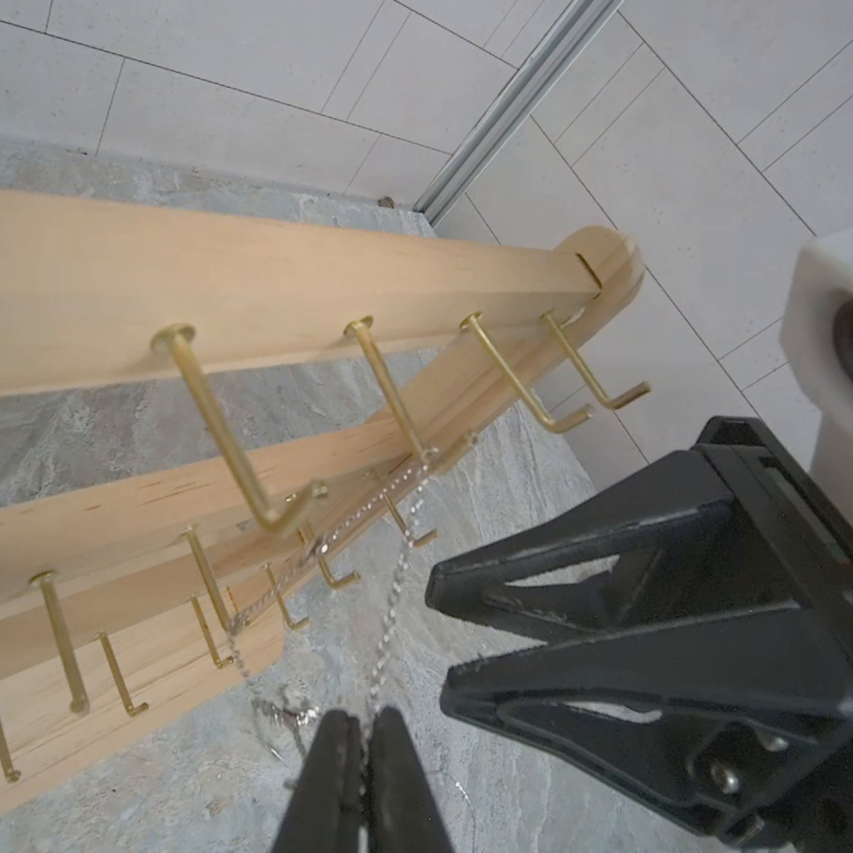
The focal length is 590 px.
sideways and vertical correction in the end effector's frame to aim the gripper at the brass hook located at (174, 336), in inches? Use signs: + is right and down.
-1.1, -2.2

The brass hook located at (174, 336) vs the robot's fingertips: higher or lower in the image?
higher

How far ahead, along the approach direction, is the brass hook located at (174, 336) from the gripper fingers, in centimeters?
1.7

